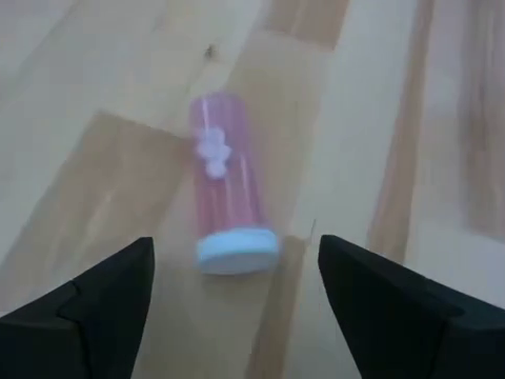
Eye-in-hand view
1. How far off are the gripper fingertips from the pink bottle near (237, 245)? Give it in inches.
The gap is 0.1 in.
